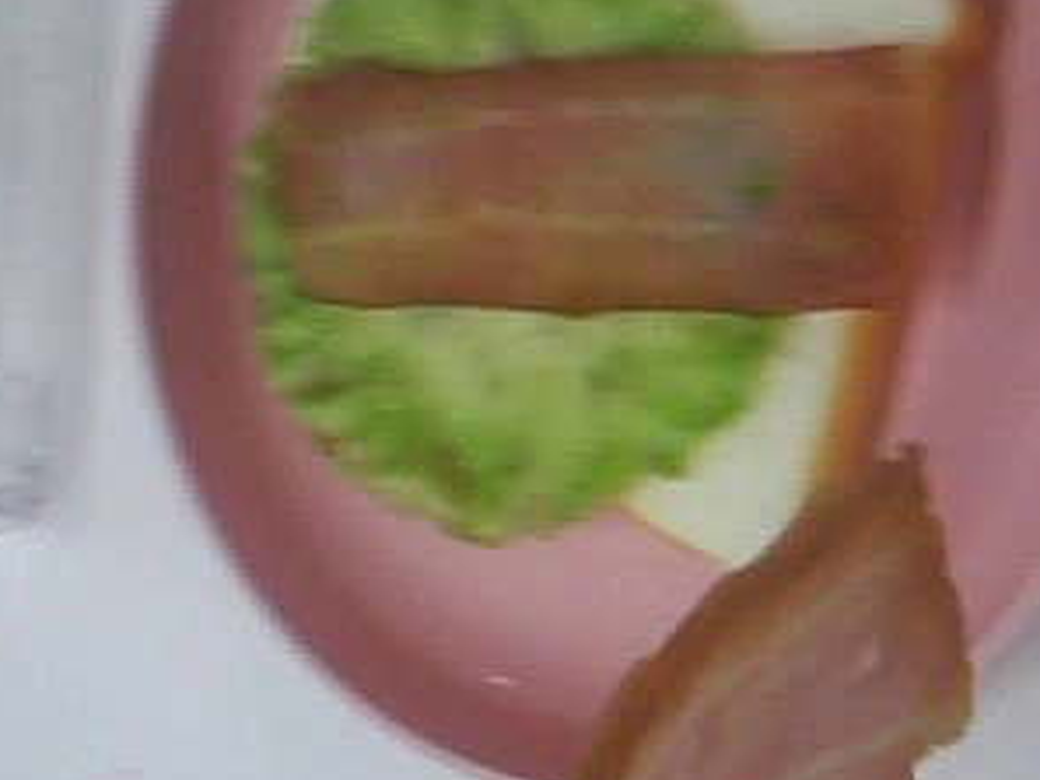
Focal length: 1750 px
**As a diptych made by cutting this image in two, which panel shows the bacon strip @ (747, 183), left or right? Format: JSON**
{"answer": "right"}

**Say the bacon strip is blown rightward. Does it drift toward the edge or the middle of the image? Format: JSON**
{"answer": "the edge"}

